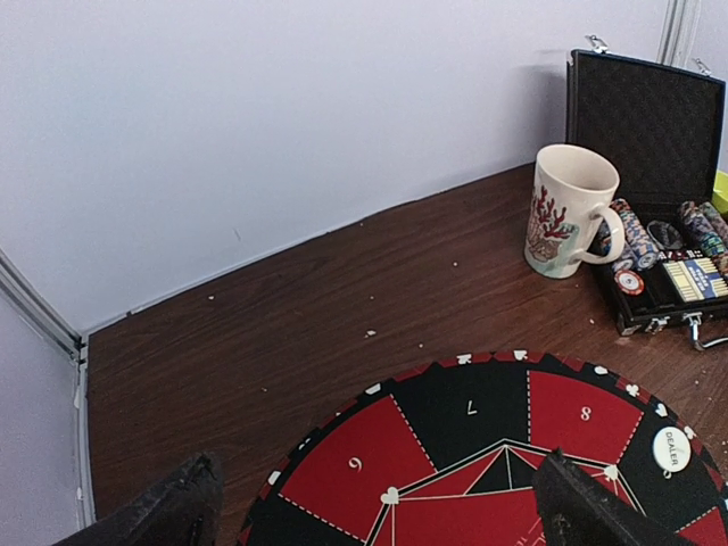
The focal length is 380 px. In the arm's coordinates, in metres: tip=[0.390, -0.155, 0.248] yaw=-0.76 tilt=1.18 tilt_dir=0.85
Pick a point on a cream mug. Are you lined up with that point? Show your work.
Cream mug: pixel (557, 250)
Spot straight below the gripper: (405, 542)
Error right in the picture ≈ 0.182 m
Error up in the picture ≈ 0.274 m
Picture right, in the arm's axes = (cos(yaw), sin(yaw)) = (cos(-0.76), sin(-0.76)) = (0.725, -0.689)
Picture up, in the arm's axes = (-sin(yaw), cos(yaw)) = (0.689, 0.725)
Move = error right * picture right + error up * picture up = 0.182 * (0.725, -0.689) + 0.274 * (0.689, 0.725) = (0.321, 0.073) m
New position = tip + move = (0.390, -0.155) + (0.321, 0.073) = (0.711, -0.082) m
Distance to move = sqrt(0.321^2 + 0.073^2) = 0.329 m
Lined up (within 0.02 m)? 0.329 >= 0.02, so no
